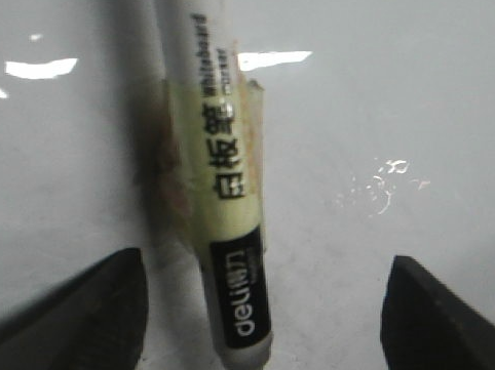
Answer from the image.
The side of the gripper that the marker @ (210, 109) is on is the left.
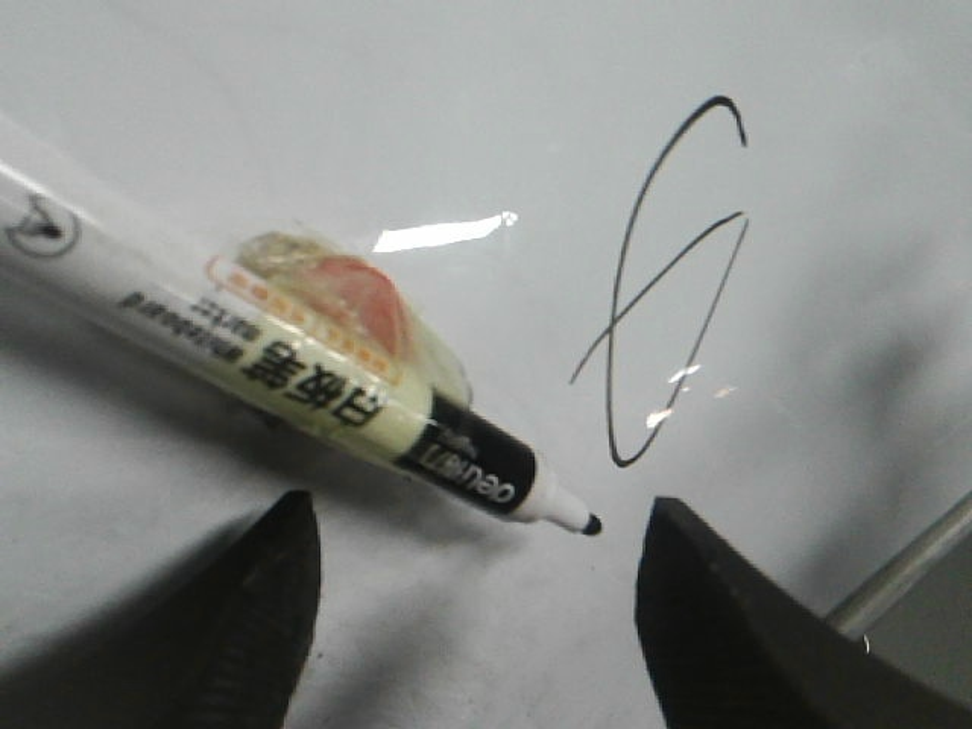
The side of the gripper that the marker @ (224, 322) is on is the left.
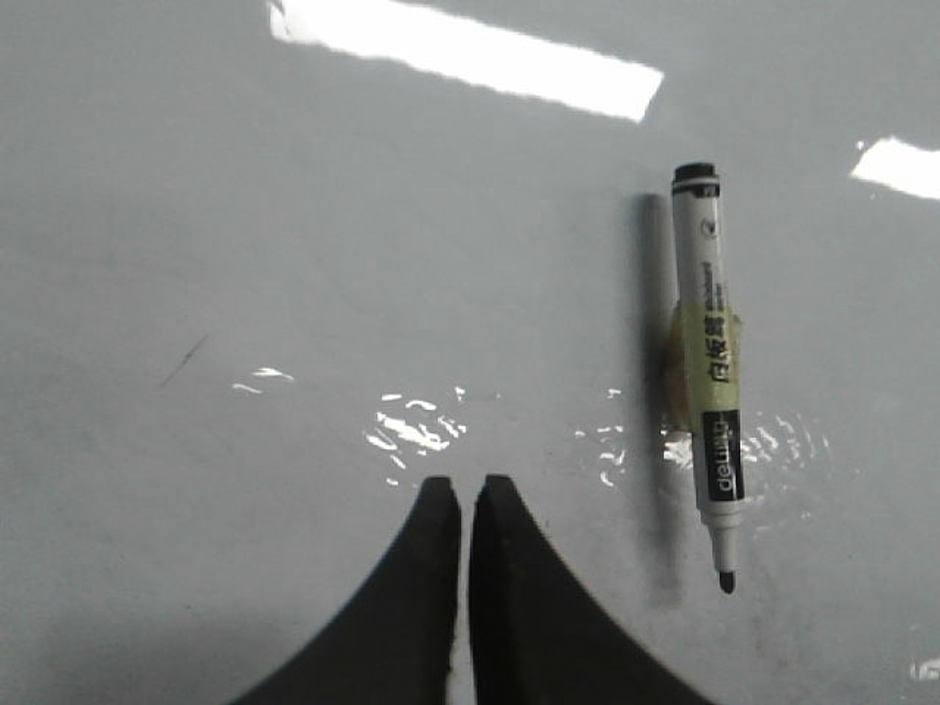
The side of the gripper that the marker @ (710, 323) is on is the right.
